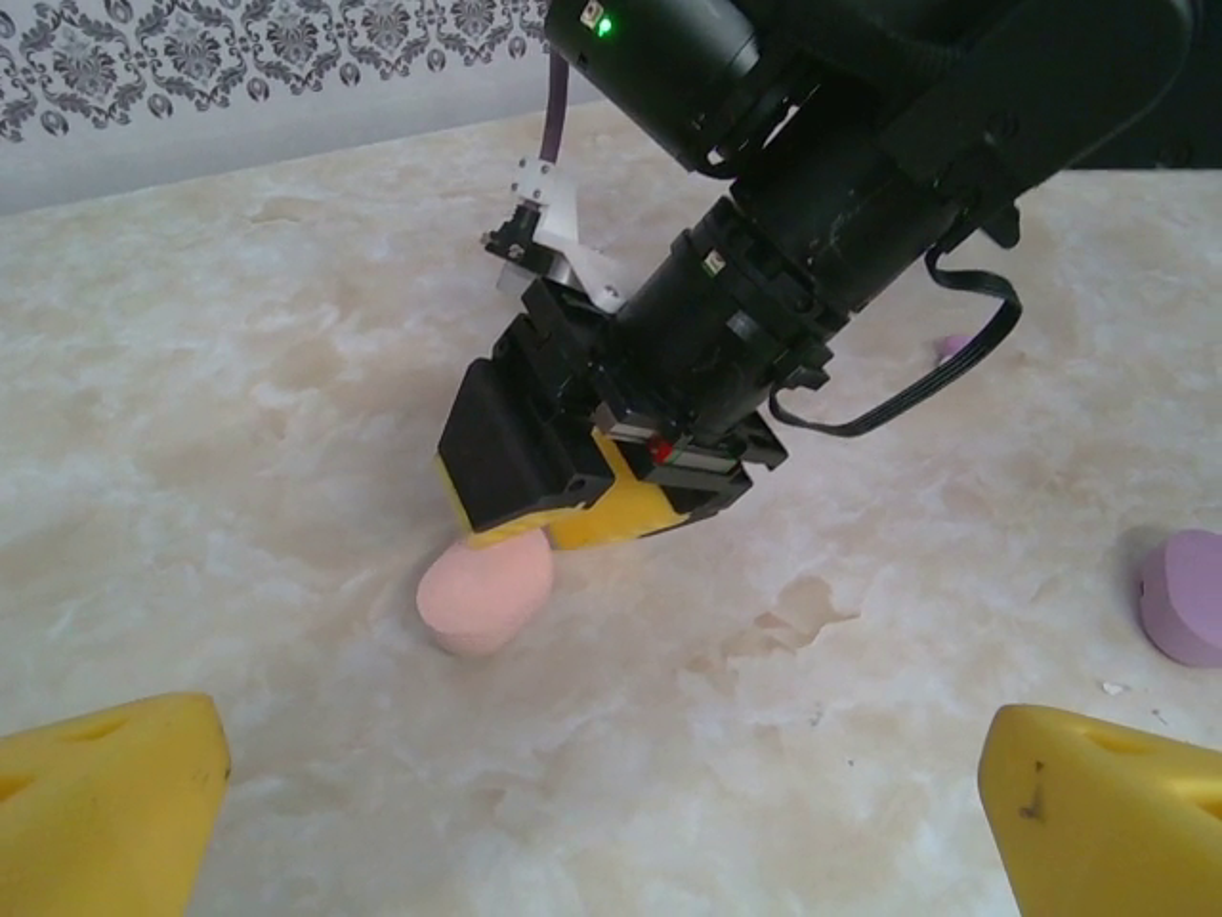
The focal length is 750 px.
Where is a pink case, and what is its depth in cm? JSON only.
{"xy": [485, 598], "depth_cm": 29.4}
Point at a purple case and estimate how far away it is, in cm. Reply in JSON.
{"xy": [1184, 598], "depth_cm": 30.9}
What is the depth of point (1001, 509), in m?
0.360
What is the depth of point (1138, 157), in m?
0.160
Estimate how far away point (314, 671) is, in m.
0.299
